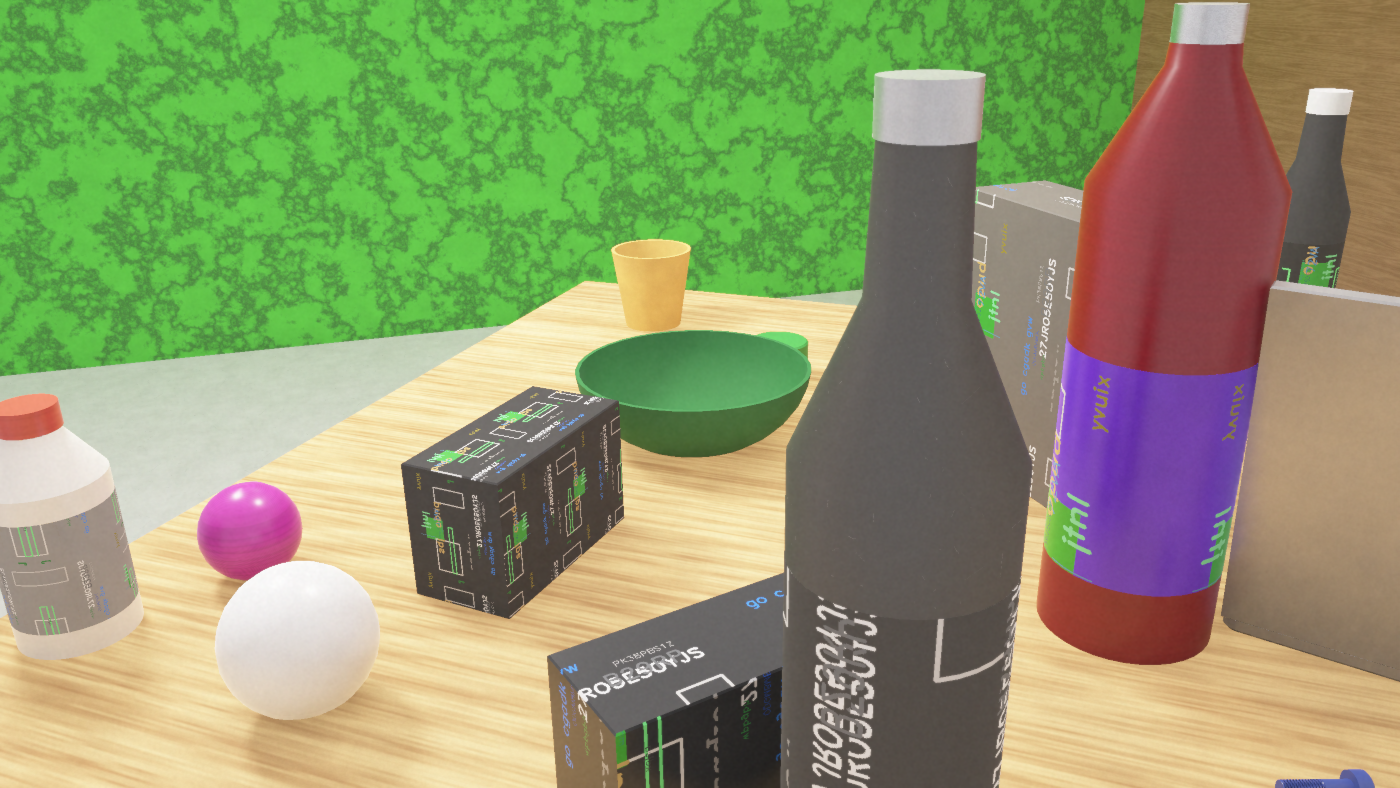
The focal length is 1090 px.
(1) distance from camera to the bowl at (x=697, y=385) in mm? No need to be exact.
Solution: Somewhere near 873mm.
(2) Range to the bottle at (x=60, y=537) in mm? No need to be exact.
Solution: It's 545mm away.
(3) Looking at this photo, is the box at (x=514, y=498) or the ball at (x=297, y=640) farther from where the picture was taken?
Solution: Probably the box.
(4) Seen from the camera, which is farther off, the spot at pixel (x=845, y=320) or the spot at pixel (x=656, y=37)?
Solution: The spot at pixel (x=656, y=37) is the farther one.
(5) Please estimate how far the ball at (x=297, y=640) lies from the spot at pixel (x=656, y=37). I need it in mm. No need to be exact.
Solution: ~3283mm
(6) How much farther off is the spot at pixel (x=651, y=235) than the spot at pixel (x=14, y=561) in mm? No need to be exact.
Solution: Just about 3196mm.
(7) Distance from camera to the spot at pixel (x=840, y=97): does it exceed 2800mm?
Solution: Yes.
